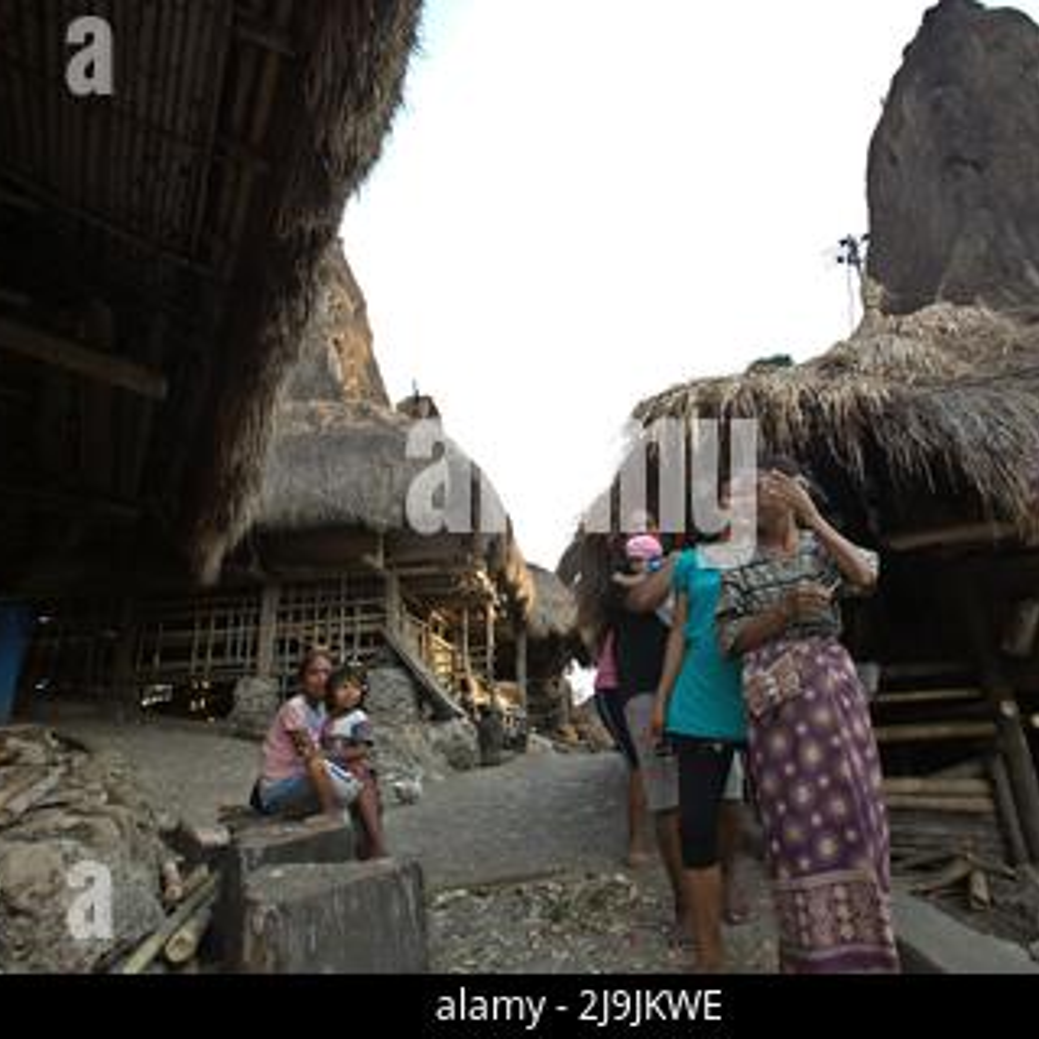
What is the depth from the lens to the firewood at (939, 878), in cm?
471.1
